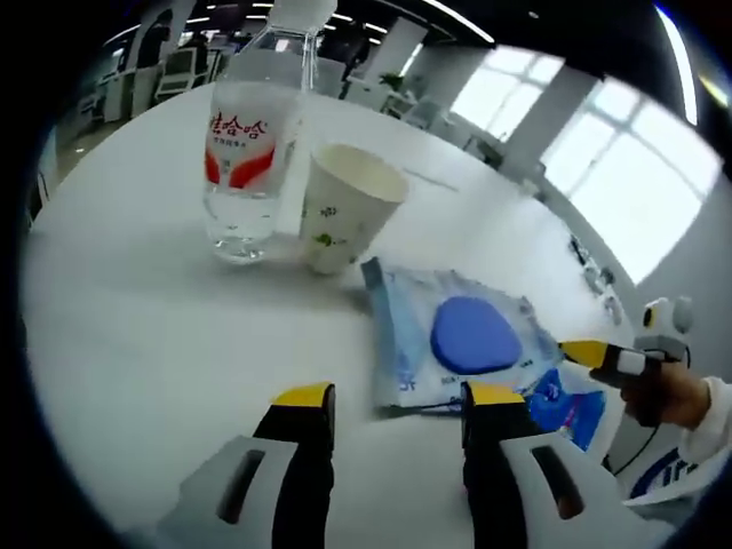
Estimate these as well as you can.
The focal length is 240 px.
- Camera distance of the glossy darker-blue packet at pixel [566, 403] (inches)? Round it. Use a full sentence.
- Relative to the camera, the glossy darker-blue packet at pixel [566, 403] sits at a depth of 6 inches.
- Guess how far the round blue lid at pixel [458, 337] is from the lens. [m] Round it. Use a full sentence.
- From the viewpoint of this photo, the round blue lid at pixel [458, 337] is 0.18 meters away.
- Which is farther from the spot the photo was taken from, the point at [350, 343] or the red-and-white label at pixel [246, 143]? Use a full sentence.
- Depth comparison of the point at [350, 343] and the red-and-white label at pixel [246, 143]: the farther is the point at [350, 343].
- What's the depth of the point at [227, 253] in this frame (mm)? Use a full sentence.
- The z-distance from the camera to the point at [227, 253] is 142 millimeters.
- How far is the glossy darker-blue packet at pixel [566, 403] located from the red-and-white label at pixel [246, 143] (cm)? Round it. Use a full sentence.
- A string stretched from the glossy darker-blue packet at pixel [566, 403] to the red-and-white label at pixel [246, 143] would measure 28 centimeters.
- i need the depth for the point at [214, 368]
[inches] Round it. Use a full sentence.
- The point at [214, 368] is at a depth of 4 inches.
